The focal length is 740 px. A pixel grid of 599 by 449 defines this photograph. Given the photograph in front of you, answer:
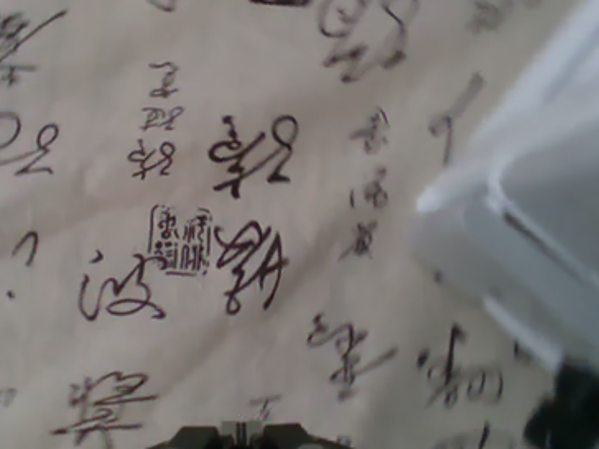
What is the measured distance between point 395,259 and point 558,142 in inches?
5.75

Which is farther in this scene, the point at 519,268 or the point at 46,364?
the point at 46,364

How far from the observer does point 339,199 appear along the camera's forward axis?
33.6 cm

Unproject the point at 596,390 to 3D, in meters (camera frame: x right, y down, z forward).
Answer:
(0.106, 0.060, 0.274)

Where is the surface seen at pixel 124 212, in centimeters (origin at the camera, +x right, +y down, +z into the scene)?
(-7.8, -0.5, 32.8)

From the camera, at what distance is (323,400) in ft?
1.085

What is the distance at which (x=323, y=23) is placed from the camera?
341 mm

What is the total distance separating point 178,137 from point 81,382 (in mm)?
117

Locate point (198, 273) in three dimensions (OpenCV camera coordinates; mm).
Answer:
(-45, 22, 329)

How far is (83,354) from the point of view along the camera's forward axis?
1.056ft

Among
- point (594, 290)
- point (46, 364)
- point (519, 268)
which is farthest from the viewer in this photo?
point (46, 364)

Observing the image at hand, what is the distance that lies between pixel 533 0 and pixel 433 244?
0.415ft

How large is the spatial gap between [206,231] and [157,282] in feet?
0.104

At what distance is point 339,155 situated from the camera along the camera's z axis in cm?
33.8

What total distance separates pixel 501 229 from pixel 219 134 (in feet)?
0.452

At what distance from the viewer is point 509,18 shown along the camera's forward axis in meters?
0.348

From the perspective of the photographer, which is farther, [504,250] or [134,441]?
[134,441]

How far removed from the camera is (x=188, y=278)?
32.8cm

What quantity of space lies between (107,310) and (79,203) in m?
0.049

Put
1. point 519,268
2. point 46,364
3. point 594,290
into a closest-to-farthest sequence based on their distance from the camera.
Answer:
point 594,290, point 519,268, point 46,364

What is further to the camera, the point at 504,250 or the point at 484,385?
the point at 484,385

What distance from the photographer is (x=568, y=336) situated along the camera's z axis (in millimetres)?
287

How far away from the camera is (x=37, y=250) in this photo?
1.061 ft
